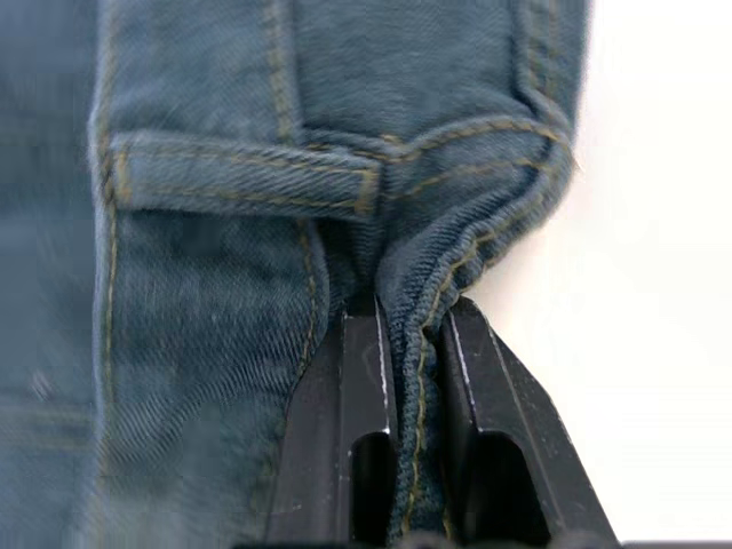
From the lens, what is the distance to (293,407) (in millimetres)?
64

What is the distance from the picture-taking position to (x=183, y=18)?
0.296 ft

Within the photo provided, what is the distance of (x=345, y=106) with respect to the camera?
0.282ft

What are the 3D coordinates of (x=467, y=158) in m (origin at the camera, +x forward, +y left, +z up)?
(0.085, -0.019, 0.022)

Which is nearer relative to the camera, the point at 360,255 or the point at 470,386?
the point at 470,386

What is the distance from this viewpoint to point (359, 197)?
0.083 meters

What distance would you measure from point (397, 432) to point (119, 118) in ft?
0.245

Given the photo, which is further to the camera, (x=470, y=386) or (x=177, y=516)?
(x=177, y=516)

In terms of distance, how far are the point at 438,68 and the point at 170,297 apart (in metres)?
0.069

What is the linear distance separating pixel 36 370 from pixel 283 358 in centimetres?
5.8

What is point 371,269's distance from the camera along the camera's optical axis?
0.294 ft

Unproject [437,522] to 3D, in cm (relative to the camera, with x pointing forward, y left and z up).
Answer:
(6.6, -1.1, -3.7)

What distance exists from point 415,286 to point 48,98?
0.315 ft

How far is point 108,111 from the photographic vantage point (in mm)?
85

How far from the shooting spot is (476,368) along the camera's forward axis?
6.6 centimetres

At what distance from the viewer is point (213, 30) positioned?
0.289 feet

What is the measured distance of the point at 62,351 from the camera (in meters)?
0.099

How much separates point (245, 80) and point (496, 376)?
6.8 centimetres

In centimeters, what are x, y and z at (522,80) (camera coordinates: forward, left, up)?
(9.0, -3.1, 3.8)

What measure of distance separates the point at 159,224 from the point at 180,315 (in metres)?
0.018
